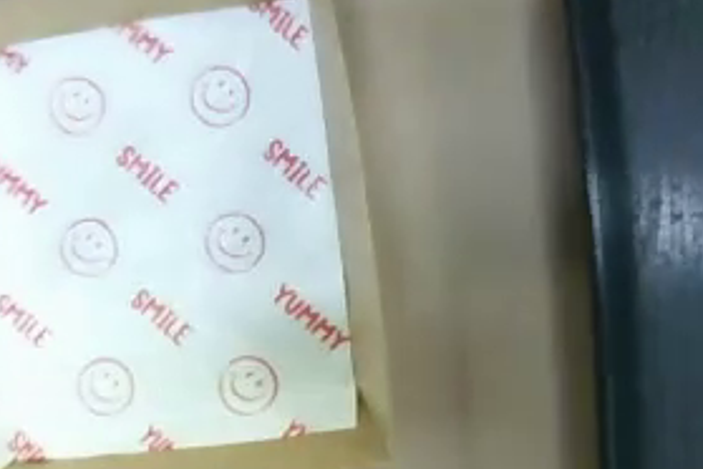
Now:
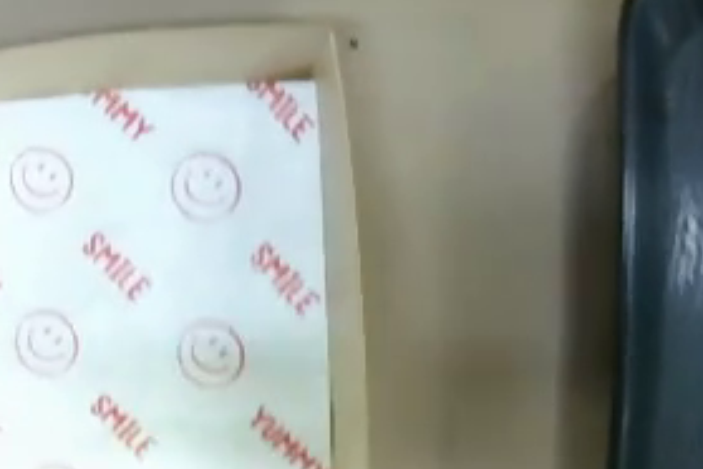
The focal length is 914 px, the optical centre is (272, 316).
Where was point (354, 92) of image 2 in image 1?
[340, 6]
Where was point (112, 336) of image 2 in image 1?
[146, 236]
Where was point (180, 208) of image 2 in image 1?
[199, 115]
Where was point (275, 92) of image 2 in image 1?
[273, 8]
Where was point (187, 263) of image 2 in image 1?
[209, 163]
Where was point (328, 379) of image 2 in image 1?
[340, 254]
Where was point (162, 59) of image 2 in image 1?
out of view
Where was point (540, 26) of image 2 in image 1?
out of view
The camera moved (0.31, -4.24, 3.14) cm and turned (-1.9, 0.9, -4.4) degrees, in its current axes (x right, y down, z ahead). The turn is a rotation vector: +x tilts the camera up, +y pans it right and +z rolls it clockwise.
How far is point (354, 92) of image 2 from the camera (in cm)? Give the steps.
Same point in image 1: (340, 6)
Lens distortion: too large to triangulate
Depth: about 22.4 cm
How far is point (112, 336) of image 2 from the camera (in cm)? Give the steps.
Same point in image 1: (146, 236)
Lens distortion: small
With the camera's turn undone = (146, 236) rotated by (1.9, -0.9, 4.4) degrees = (139, 195)
Disparity in y = 195 - 336 = -141 px
Pixels from centre = 195 - 316 = -121 px
Depth = (focal length * move down - pixels from centre * move ahead) / disparity = (914 * (-4.24) - (-121) * 3.14) / (-141) = (-3875.36 - (-379.94)) / (-141) = -3495.42 / (-141) = 24.8 cm
